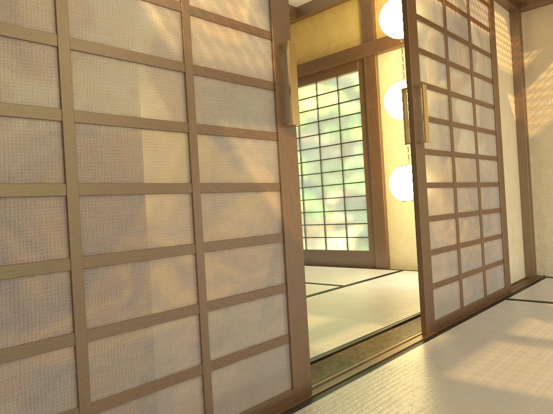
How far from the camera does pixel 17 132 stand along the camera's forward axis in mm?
1084

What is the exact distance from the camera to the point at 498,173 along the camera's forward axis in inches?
132

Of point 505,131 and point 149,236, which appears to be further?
point 505,131

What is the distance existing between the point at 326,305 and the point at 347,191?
224cm

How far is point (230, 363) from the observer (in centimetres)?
150

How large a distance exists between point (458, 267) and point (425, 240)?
1.51ft

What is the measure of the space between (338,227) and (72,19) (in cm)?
446

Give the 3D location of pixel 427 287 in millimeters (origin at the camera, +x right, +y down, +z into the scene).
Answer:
(786, 419, 2486)

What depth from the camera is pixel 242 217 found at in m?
1.57

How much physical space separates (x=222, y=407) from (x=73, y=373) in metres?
0.51

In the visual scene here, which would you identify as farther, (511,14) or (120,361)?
(511,14)

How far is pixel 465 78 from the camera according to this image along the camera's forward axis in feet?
9.87

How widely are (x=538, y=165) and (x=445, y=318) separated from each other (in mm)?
2110

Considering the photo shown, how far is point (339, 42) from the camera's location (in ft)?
17.4

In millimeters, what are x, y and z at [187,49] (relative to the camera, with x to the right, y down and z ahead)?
(-267, -471, 1432)

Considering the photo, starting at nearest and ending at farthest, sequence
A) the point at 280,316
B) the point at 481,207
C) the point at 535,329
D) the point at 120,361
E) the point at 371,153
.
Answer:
1. the point at 120,361
2. the point at 280,316
3. the point at 535,329
4. the point at 481,207
5. the point at 371,153

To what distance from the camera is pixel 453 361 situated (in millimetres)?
2023

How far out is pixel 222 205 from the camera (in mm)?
1513

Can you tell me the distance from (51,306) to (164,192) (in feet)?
1.37

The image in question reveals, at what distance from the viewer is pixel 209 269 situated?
1.47m

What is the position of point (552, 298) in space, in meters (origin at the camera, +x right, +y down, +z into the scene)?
(1.79, 0.60, 3.11)

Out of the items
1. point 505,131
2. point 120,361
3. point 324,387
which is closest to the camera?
point 120,361

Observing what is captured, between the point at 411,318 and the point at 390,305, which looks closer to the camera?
the point at 411,318
